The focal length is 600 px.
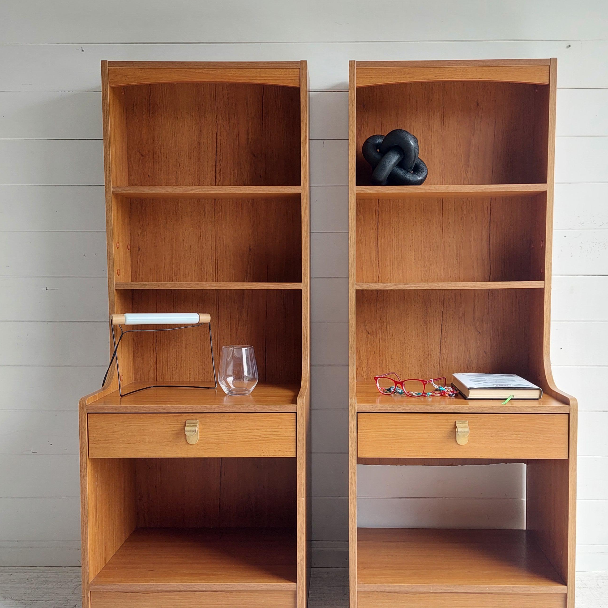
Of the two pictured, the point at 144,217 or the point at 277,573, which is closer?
the point at 277,573

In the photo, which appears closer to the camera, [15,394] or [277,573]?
[277,573]

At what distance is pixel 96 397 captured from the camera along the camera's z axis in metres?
1.77

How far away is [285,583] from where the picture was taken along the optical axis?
169 cm

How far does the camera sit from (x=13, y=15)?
2171 millimetres

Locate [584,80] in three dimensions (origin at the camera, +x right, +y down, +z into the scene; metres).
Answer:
(0.96, -0.76, 2.05)

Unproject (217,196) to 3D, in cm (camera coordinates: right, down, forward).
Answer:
(-28, -35, 198)

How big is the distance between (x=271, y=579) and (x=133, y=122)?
1.55 meters

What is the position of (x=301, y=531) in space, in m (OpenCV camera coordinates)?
(-0.01, 0.65, 1.67)

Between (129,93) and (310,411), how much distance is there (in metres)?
1.25

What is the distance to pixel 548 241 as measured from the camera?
5.89ft

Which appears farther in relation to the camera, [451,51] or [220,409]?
[451,51]

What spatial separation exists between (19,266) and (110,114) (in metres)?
0.66

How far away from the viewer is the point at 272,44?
2.11 m

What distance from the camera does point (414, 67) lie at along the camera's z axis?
72.4 inches

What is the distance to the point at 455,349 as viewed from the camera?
2.05 metres

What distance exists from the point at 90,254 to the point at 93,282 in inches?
3.8

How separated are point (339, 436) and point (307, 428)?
0.22 metres

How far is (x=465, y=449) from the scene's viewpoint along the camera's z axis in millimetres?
1648

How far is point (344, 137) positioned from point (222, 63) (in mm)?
478

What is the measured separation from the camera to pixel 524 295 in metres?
2.03
